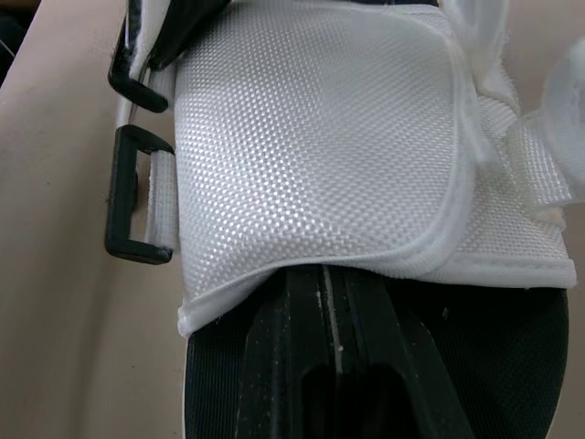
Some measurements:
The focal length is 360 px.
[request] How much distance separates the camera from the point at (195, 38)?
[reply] Somewhere near 9.9 centimeters.
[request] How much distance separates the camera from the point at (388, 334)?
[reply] Somewhere near 5.8 centimeters.
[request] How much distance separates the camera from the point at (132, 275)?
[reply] Somewhere near 13.6 centimeters.
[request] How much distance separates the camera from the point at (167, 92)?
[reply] Somewhere near 10.0 centimeters.
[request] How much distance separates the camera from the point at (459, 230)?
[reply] Somewhere near 7.2 centimeters.
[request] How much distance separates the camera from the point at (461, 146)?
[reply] Somewhere near 8.2 centimeters.
